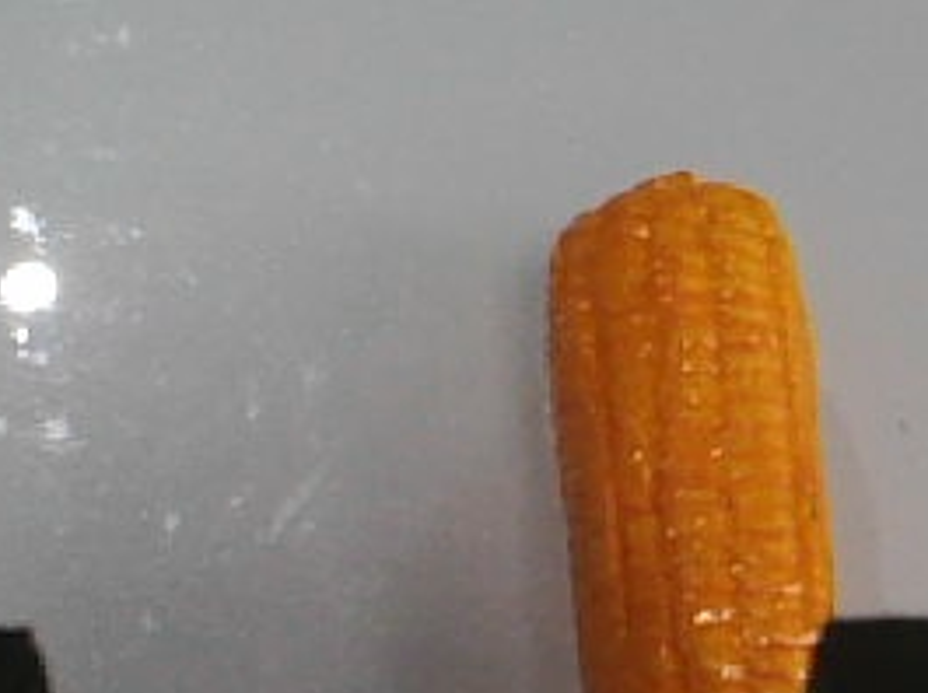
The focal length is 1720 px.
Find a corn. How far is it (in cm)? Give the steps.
Location: (695, 537)
Endpoints: (580, 622), (835, 597)
Span in the image = sqrt((835 - 580)**2 + (622 - 597)**2) = 256 px
Real span ~ 3.9 cm
Distance = focal length * real span / span in the image = 1720 * 3.9 / 256 = 26.2 cm
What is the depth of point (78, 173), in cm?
35.1
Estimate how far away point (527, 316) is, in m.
0.330
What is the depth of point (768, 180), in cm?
34.2
